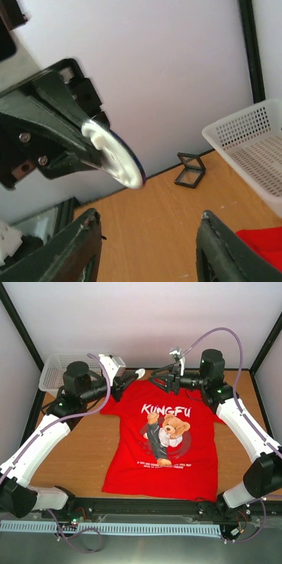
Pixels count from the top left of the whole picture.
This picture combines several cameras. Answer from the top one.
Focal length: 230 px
**How much distance separates the camera from the point at (253, 173)?**
0.600 metres

**depth of the brooch at (113, 155)**
0.105 metres

**Less than 0.47 metres between the lens and the small open black box at (189, 171)?**
no

**In terms of distance from the camera, does the point at (188, 209) exceed the point at (3, 135)?**
yes

**Does the point at (273, 129) lie farther from the camera than the point at (128, 179)?**
yes

**Can you tell how far the point at (188, 124) is from the camera?**
0.786 metres

**Checking: how far is the point at (138, 192) from my camera right now?**
0.721 metres

**What's the 3D distance the small open black box at (189, 171) to the brooch at (113, 155)?**
0.626 metres

